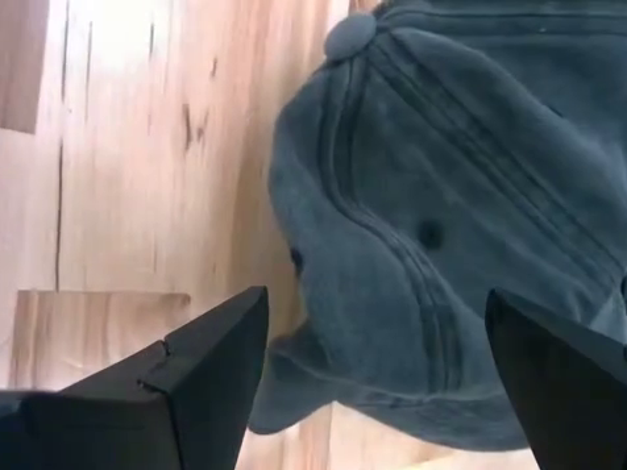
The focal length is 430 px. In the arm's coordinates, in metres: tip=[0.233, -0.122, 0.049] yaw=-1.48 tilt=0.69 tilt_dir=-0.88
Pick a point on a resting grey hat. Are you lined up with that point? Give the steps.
Resting grey hat: at (526, 144)
Going straight down, the gripper lands at: (370, 312)
Gap right in the image ≈ 0.049 m
Gap up in the image ≈ 0.048 m
Image right, in the arm's axes = (cos(yaw), sin(yaw)) = (cos(-1.48), sin(-1.48)) = (0.091, -0.996)
Image up, in the arm's axes = (-sin(yaw), cos(yaw)) = (0.996, 0.091)
Move = gap right · image right + gap up · image up = 0.049 · (0.091, -0.996) + 0.048 · (0.996, 0.091) = (0.052, -0.044) m
Target = tip + move = (0.233, -0.122) + (0.052, -0.044) = (0.285, -0.166) m
Length of the move = √(0.052² + (-0.044)²) = 0.068 m
Lined up (within 0.02 m)? 0.068 ≥ 0.02, so no
